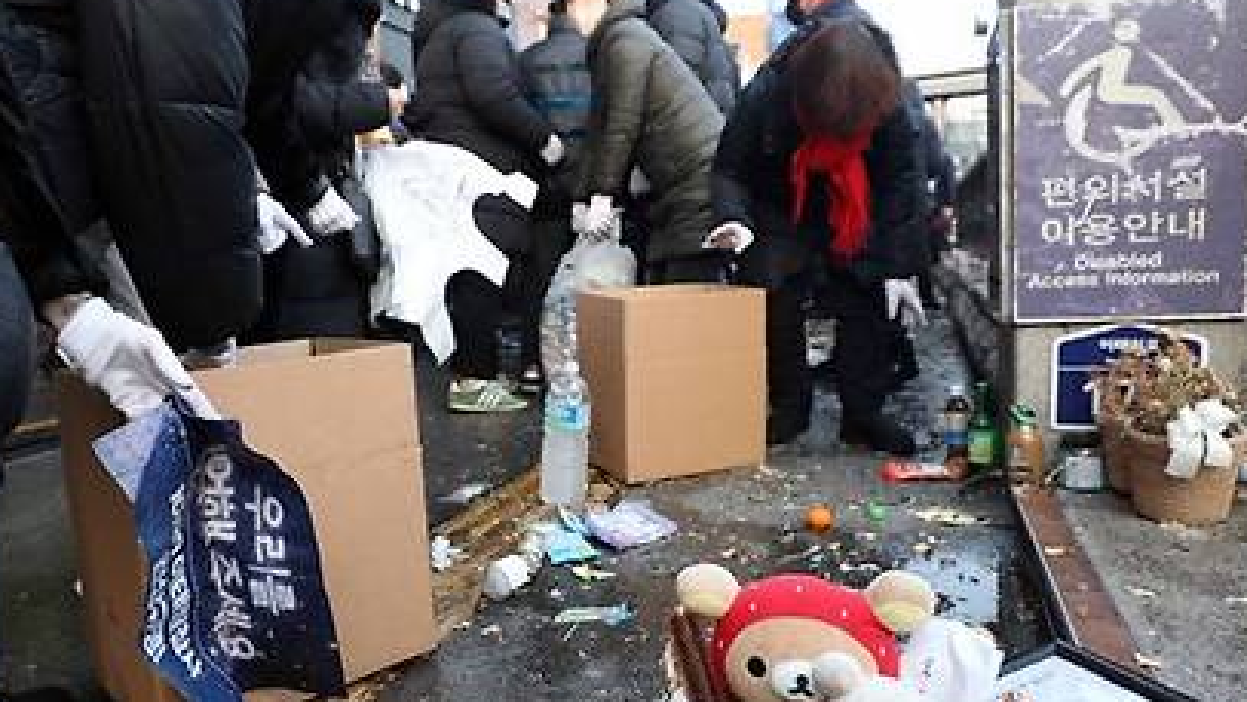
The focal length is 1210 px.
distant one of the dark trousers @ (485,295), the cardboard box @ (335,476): the dark trousers
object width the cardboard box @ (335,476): 0.43 meters
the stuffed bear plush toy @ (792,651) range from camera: 1.14 meters
